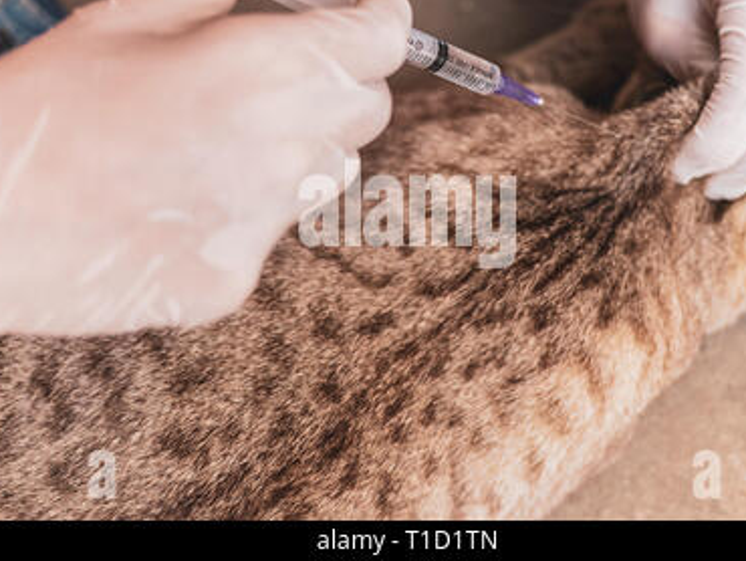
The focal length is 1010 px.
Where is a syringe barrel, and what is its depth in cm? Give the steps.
Location: (452, 63)
Opposite edges: (408, 43), (501, 85)
Apparent size = sqrt((501 - 408)^2 + (85 - 43)^2) = 102 px
True size: about 3.8 cm
Depth = focal length * true size / apparent size = 1010 * 3.8 / 102 = 37.6 cm
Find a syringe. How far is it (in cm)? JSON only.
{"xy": [416, 41], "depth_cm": 36.9}
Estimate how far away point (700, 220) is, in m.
0.39
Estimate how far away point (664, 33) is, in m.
0.43
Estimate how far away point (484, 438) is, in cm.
35.6
